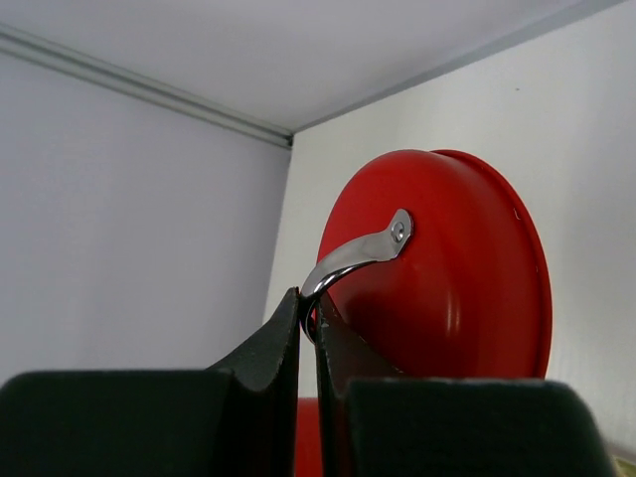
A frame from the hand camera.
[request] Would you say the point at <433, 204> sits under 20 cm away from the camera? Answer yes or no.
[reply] Yes.
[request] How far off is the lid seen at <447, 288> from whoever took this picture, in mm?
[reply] 95 mm.
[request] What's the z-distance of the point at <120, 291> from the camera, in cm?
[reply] 61.1 cm.
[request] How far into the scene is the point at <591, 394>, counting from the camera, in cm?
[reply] 25.5 cm.
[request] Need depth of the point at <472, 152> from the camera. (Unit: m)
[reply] 0.369 m.
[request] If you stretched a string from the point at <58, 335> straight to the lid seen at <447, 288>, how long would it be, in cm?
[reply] 64.1 cm.
